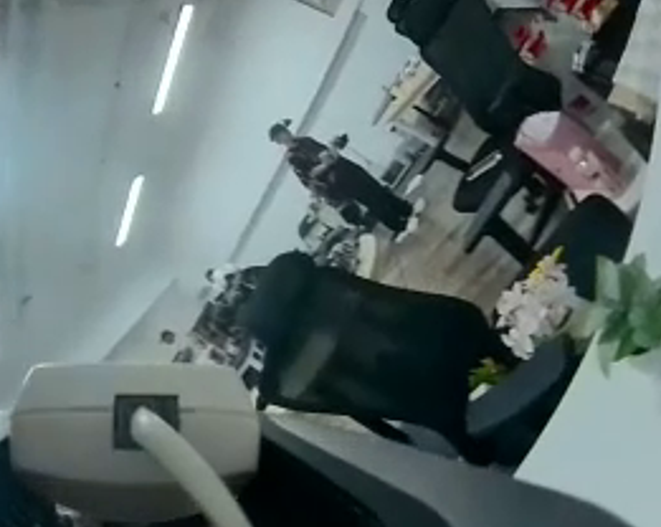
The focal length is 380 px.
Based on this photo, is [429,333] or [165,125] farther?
[165,125]

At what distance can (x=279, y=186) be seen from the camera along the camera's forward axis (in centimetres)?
539.8

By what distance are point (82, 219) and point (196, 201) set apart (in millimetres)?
1795

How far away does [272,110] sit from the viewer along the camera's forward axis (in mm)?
4774

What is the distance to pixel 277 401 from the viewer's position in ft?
3.085

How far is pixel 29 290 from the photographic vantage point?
13.372 feet

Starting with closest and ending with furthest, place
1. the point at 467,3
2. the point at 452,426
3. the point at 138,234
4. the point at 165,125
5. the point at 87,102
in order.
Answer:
the point at 452,426
the point at 467,3
the point at 87,102
the point at 165,125
the point at 138,234

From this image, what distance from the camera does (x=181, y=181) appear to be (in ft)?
17.756

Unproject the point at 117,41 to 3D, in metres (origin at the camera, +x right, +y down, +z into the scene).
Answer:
(-1.960, -2.292, 3.095)

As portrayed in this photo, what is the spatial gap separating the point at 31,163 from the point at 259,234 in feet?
11.493

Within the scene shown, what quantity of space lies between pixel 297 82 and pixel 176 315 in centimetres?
408.3

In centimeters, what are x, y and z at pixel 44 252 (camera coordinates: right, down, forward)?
(-356.1, -9.0, 395.7)

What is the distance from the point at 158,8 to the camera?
3352mm

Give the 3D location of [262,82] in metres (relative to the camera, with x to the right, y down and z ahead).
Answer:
(-0.728, -2.278, 4.590)

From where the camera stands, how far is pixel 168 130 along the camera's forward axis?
4.876 metres

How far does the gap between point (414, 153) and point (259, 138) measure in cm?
196.0

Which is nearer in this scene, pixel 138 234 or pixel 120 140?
pixel 120 140

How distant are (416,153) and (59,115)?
13.559 ft

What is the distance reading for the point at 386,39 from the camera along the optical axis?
171.84 inches

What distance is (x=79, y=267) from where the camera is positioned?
5128 millimetres

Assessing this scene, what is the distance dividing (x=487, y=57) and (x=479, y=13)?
17.7 centimetres

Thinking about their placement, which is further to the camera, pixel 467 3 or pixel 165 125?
pixel 165 125

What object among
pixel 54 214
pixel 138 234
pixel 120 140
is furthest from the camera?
pixel 138 234
